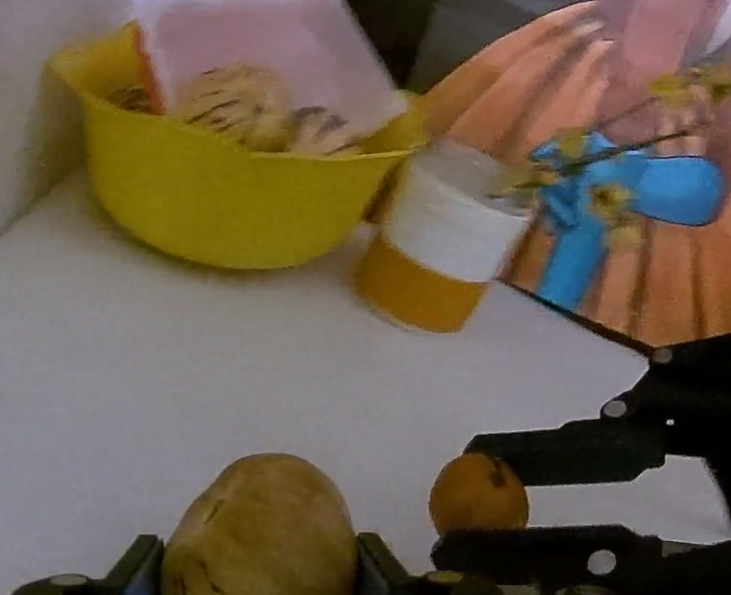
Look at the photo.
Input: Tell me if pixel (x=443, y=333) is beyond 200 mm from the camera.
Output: yes
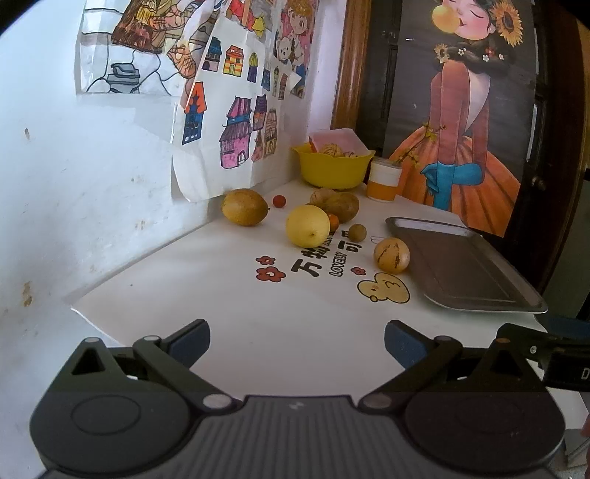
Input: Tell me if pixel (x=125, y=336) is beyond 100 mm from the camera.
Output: yes
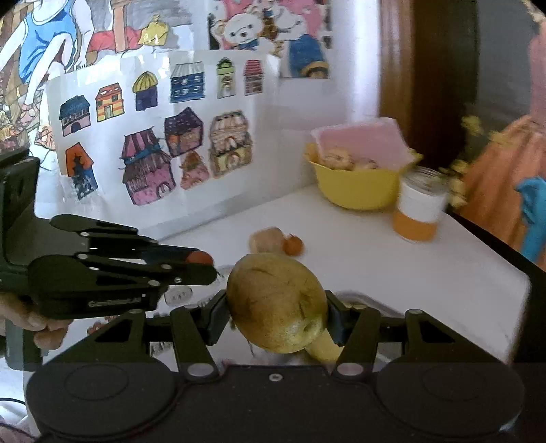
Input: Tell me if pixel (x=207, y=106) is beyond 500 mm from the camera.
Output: no
